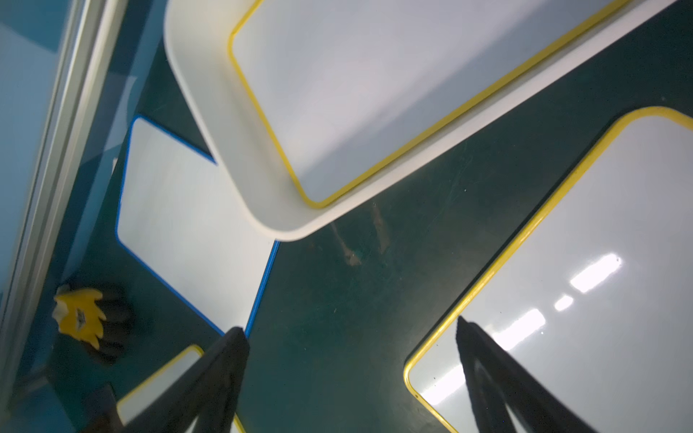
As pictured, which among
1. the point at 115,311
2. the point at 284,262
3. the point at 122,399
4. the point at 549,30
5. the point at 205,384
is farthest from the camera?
the point at 122,399

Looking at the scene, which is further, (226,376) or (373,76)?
(373,76)

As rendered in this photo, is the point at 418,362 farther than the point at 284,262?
No

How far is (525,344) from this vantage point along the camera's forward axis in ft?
0.69

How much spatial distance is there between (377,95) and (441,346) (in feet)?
0.76

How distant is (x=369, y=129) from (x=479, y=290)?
6.74 inches

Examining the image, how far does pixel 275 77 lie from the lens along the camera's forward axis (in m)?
0.26

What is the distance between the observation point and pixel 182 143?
0.34 metres

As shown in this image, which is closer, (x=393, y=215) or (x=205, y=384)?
(x=205, y=384)

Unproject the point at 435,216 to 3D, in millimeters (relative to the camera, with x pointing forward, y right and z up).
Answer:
(227, 83, -10)

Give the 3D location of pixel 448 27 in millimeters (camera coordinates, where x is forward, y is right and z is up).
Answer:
(199, 83, 136)

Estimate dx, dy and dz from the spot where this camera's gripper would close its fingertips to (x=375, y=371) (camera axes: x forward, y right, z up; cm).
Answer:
(17.1, 3.1, -12.0)

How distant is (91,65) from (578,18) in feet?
1.58

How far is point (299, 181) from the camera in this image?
0.27 m

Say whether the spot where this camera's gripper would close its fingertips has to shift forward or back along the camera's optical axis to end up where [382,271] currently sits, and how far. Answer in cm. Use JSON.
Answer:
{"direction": "forward", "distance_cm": 15.6}

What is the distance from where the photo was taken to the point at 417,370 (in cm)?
24.8

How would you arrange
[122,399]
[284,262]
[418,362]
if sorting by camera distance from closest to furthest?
[418,362] < [284,262] < [122,399]

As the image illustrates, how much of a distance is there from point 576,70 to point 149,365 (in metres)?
0.67

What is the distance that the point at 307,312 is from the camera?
0.29 m

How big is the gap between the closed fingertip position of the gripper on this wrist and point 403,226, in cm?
15.7

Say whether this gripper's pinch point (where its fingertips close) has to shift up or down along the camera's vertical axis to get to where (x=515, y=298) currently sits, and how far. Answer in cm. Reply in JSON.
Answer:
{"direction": "down", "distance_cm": 2.5}

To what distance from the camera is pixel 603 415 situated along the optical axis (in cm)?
19.6

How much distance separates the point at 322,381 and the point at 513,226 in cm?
26.3

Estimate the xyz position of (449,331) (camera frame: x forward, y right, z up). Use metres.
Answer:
(0.232, 0.099, -0.113)

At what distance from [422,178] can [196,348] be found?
0.40 meters

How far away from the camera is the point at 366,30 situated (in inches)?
8.74

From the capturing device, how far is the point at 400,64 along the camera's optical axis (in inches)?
8.49
